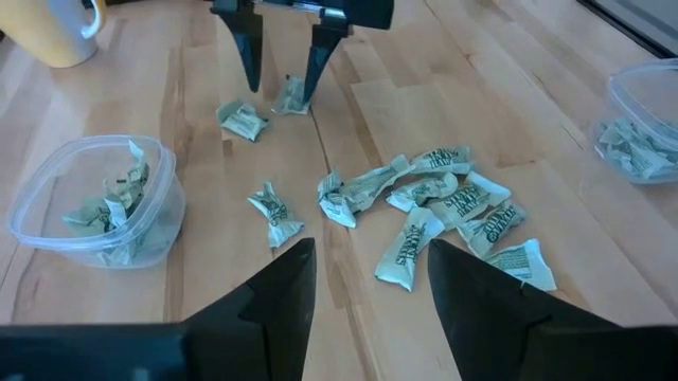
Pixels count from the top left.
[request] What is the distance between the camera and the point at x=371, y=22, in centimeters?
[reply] roughly 27.5 cm
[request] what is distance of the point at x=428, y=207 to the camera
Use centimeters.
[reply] roughly 25.0 cm
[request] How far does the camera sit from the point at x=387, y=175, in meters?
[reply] roughly 0.269 m
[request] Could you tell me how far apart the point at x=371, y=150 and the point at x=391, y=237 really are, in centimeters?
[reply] roughly 8.6 cm
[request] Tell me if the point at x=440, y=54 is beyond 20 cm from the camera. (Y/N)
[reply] Y
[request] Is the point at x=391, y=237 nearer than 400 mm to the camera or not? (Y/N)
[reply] Y
